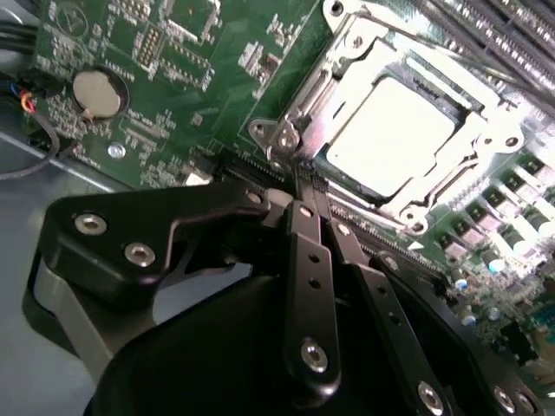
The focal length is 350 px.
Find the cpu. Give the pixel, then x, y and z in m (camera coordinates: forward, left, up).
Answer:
(394,131), at (0.141, -0.048, 0.030)

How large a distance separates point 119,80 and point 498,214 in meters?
0.18

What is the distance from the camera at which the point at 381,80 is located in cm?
13.0

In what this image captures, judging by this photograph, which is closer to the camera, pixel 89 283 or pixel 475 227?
pixel 89 283

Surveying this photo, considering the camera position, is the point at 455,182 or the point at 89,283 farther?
the point at 455,182

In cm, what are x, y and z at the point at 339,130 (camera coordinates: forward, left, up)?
(14.3, -2.6, 3.1)

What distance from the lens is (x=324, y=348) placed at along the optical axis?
6.7 cm

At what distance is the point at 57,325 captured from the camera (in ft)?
0.25

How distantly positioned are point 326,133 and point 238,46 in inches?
1.95

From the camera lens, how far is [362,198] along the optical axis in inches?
6.48

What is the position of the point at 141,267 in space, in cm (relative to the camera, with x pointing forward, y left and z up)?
(7.1, 2.8, -1.3)

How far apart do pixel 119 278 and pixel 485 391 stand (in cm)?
8.4

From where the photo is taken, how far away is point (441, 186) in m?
0.16

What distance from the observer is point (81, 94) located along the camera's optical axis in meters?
0.14

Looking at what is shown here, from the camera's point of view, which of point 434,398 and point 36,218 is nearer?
point 434,398

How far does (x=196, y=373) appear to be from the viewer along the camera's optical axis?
6.1 centimetres

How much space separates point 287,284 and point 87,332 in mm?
43

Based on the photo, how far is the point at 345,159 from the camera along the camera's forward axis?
0.487 feet
